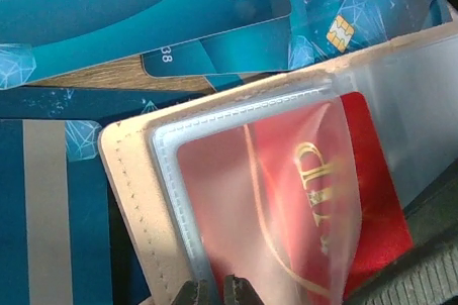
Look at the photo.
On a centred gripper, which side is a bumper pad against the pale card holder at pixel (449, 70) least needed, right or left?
Left.

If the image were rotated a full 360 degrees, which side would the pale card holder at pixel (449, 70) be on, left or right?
Right.

